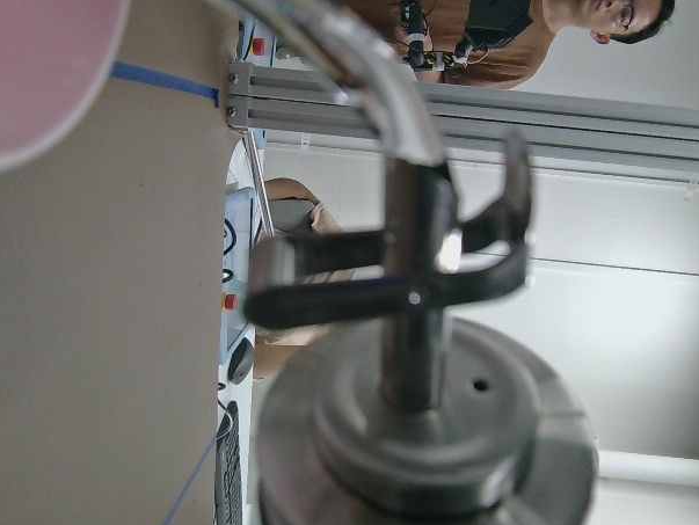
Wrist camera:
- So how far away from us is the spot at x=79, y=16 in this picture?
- The spot at x=79, y=16 lies at roughly 8.4 centimetres from the camera.
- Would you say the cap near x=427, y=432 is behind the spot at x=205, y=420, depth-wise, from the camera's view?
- no
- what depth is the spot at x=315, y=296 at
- The depth of the spot at x=315, y=296 is 12.9 centimetres.
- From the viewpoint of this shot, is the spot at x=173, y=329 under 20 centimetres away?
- no
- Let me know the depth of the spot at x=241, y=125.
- Looking through the camera, the spot at x=241, y=125 is about 54.7 centimetres away.
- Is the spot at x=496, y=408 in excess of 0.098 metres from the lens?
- yes
